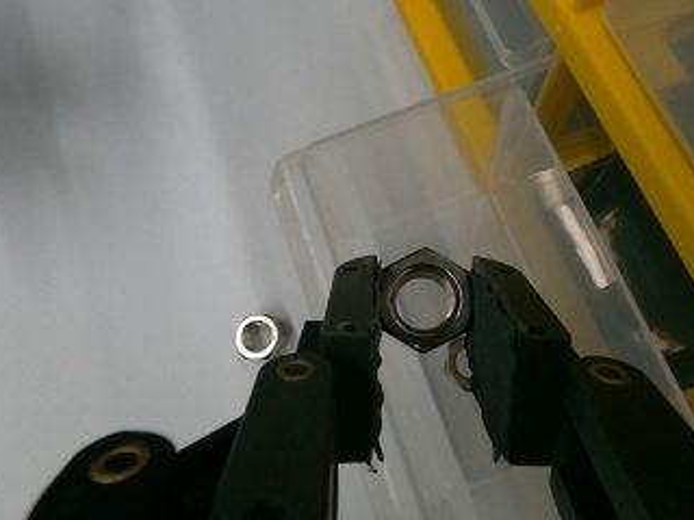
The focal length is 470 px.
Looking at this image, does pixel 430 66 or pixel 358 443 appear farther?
pixel 430 66

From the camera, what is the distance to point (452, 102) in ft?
0.477

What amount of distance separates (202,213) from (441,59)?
14.8 centimetres

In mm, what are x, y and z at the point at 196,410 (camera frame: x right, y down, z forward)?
(-71, 72, 229)

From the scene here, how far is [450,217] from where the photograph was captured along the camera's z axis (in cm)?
23.7

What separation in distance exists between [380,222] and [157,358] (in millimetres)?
130

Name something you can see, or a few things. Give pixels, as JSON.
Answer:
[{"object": "hex nut", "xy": [423, 300]}]

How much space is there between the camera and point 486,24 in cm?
15.3

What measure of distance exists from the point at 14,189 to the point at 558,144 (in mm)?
292

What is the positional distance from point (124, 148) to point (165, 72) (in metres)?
0.053

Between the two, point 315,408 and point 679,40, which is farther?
point 679,40

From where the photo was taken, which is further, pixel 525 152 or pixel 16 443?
pixel 16 443

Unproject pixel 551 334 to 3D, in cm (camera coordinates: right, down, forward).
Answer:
(3.2, 1.2, 7.1)

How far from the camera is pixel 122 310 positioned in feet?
0.815

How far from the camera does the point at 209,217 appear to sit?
256 mm

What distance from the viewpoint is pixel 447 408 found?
21.3 cm

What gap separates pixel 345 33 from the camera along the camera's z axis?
0.277 meters

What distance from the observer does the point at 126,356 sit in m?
0.241
